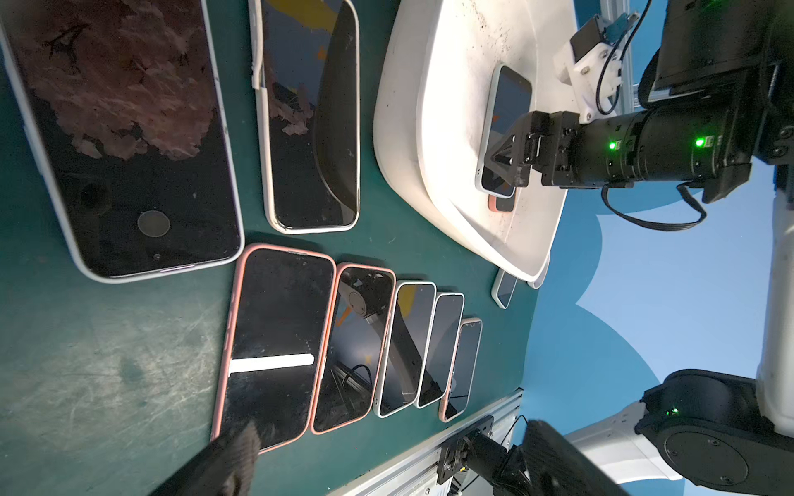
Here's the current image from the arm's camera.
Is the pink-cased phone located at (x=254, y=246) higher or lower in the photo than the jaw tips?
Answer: The pink-cased phone located at (x=254, y=246) is higher in the photo.
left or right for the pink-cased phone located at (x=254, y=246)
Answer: left
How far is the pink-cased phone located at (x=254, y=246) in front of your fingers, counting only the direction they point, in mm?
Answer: 107 mm or so.
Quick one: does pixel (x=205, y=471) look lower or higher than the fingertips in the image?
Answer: Pixel (x=205, y=471) is lower in the image.
